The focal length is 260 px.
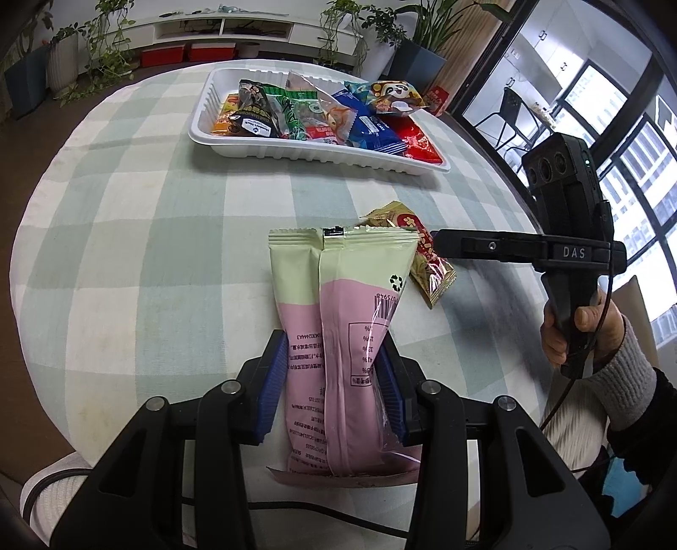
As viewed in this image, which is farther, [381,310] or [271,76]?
[271,76]

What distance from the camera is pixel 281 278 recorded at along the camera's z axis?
0.130m

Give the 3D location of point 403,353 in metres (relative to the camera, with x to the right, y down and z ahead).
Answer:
(0.048, 0.055, 0.165)

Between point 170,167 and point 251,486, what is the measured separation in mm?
239

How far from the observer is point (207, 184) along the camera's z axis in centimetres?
18.3

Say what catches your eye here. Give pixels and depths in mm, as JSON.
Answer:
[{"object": "round table", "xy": [127, 254], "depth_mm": 135}, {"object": "white tray", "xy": [322, 152], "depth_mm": 222}, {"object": "gold packet", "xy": [427, 258], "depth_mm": 191}]

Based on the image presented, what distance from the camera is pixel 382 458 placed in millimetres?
88

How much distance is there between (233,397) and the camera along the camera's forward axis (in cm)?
7.4

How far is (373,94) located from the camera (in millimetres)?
263

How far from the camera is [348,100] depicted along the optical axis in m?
0.258

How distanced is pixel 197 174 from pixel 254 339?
0.144 meters

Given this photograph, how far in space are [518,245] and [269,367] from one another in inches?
5.96

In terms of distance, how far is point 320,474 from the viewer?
0.094 metres

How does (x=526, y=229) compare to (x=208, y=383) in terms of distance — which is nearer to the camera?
(x=208, y=383)

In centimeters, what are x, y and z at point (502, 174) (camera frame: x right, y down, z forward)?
(183.0, -103.5, 220.3)

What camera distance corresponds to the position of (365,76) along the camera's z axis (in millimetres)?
1956

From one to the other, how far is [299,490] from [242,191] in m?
0.209

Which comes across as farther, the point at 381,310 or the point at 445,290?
the point at 445,290
